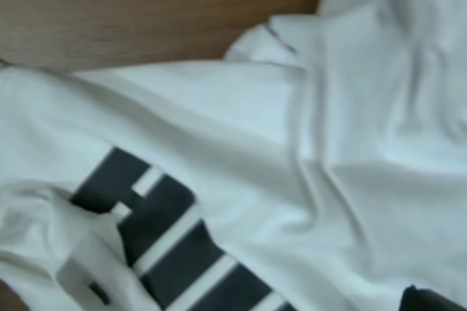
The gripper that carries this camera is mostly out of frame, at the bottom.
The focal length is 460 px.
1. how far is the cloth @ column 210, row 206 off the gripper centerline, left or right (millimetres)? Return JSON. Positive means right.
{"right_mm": 10}
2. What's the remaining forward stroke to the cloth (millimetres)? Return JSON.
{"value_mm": 124}
